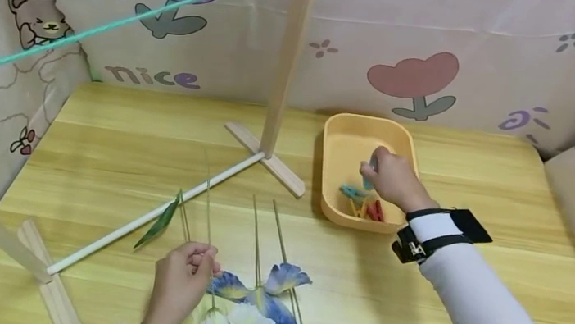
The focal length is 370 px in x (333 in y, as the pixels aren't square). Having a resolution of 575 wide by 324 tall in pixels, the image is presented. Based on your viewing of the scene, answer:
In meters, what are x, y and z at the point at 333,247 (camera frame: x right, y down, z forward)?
(0.073, 0.155, 0.670)

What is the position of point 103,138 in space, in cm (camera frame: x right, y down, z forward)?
(-37.0, -4.8, 71.0)

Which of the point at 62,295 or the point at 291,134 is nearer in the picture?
the point at 62,295

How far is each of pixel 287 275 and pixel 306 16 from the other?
385mm

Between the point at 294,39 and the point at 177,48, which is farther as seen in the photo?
the point at 177,48

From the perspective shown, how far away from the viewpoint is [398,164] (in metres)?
0.581

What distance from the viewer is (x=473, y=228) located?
1.636 ft

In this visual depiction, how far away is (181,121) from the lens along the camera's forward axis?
2.525 ft

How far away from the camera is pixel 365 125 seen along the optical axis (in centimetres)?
73.6

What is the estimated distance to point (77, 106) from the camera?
0.752 meters

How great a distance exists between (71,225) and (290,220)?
1.211 feet

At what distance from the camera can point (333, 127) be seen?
739 millimetres

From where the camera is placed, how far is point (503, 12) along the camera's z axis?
22.28 inches

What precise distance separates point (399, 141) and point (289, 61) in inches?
13.01

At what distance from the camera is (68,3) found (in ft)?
1.769

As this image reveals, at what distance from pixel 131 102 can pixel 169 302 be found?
20.18 inches

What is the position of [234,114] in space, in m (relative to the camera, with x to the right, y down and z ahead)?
(-0.114, -0.114, 0.803)

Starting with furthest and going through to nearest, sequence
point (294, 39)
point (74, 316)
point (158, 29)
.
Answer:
point (158, 29) > point (74, 316) > point (294, 39)

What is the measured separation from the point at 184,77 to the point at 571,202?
2.478 ft

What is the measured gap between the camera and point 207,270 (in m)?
0.477

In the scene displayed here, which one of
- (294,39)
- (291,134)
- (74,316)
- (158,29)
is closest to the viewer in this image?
(294,39)

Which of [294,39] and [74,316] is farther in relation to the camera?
[74,316]

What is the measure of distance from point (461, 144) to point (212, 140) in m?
0.501
